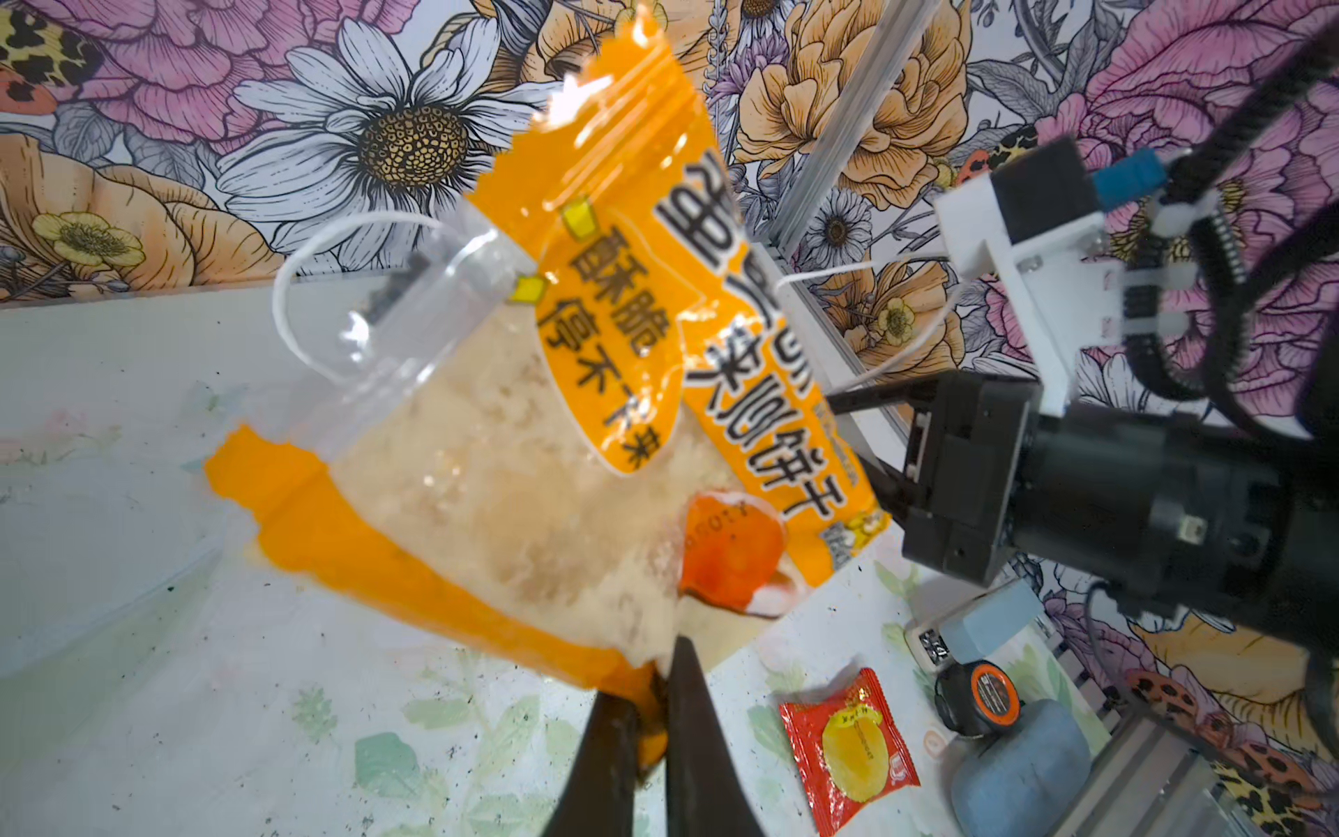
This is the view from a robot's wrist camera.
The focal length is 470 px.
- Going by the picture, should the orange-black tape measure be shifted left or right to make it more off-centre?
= right
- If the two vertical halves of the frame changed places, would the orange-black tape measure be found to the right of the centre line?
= no
